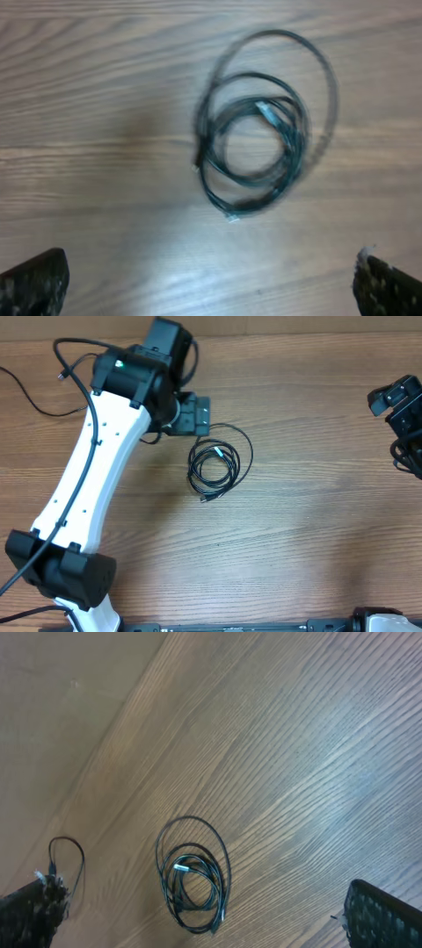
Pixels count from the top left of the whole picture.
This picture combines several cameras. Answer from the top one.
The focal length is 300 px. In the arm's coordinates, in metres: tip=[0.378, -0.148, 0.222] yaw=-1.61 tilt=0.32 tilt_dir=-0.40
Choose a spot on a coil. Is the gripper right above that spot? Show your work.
Coil: at (262, 136)
Spot straight below the gripper: (189, 161)
Gap right in the picture ~ 0.080 m
Gap up in the picture ~ 0.028 m
Picture right, in the arm's axes = (cos(yaw), sin(yaw)) = (cos(-1.61), sin(-1.61)) = (-0.039, -0.999)
Picture up, in the arm's axes = (-sin(yaw), cos(yaw)) = (0.999, -0.039)
Move = gap right * picture right + gap up * picture up = 0.080 * (-0.039, -0.999) + 0.028 * (0.999, -0.039) = (0.025, -0.081) m
Goal = tip + move = (0.378, -0.148) + (0.025, -0.081) = (0.403, -0.229) m
Length of the move = sqrt(0.025**2 + (-0.081)**2) = 0.085 m
Lined up (within 0.02 m)? 0.085 >= 0.02, so no
